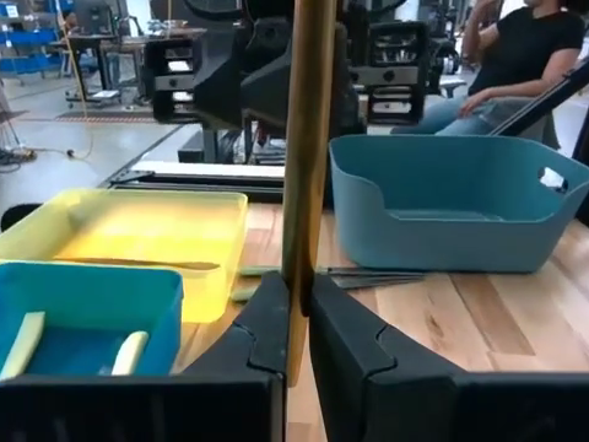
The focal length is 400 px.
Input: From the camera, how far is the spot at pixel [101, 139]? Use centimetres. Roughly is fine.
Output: 412 centimetres
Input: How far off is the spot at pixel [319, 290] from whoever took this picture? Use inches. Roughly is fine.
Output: 4 inches
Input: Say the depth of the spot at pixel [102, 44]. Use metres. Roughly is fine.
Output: 4.85 metres
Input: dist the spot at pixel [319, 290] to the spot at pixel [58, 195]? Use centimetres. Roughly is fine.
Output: 53 centimetres
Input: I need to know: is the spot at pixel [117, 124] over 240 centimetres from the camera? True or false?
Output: True
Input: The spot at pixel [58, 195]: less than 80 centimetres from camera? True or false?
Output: True
